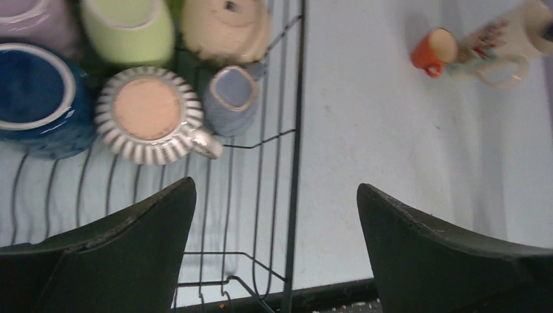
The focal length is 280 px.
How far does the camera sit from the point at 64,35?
0.822 feet

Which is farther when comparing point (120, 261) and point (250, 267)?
point (250, 267)

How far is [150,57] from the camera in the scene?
0.279m

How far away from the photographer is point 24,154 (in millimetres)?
302

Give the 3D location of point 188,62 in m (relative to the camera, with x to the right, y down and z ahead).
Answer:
(-0.116, -0.123, 0.364)

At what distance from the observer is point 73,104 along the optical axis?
231 mm

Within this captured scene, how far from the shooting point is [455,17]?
57.3 cm

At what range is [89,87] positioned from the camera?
0.250 metres

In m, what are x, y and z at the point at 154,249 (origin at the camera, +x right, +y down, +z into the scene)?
(-0.045, 0.033, 0.102)

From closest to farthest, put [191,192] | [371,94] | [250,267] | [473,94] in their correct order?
1. [191,192]
2. [250,267]
3. [371,94]
4. [473,94]

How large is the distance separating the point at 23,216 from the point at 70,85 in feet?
0.561

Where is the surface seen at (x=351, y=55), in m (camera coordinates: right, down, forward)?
(0.124, -0.172, 0.470)

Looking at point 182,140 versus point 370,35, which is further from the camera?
point 370,35

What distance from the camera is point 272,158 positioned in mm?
402

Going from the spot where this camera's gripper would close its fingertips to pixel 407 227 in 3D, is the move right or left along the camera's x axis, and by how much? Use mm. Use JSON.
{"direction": "right", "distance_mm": 45}

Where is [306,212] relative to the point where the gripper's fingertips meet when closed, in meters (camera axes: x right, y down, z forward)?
(0.043, 0.063, 0.262)

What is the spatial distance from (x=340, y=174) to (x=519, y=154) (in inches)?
17.89

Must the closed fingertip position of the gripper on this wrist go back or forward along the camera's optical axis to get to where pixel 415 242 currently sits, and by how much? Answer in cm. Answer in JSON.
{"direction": "back", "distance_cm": 6.2}

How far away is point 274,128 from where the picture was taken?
40.8cm

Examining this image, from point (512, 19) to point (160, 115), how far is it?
0.530 m

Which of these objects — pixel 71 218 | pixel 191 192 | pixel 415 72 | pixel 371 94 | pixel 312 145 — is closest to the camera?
pixel 191 192

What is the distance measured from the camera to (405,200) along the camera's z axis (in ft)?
1.568

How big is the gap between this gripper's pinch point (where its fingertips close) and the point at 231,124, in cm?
16.6

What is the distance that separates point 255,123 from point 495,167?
1.671ft

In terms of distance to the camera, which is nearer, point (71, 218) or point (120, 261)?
point (120, 261)

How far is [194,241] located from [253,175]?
0.115m

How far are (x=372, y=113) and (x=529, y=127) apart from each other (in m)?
0.429
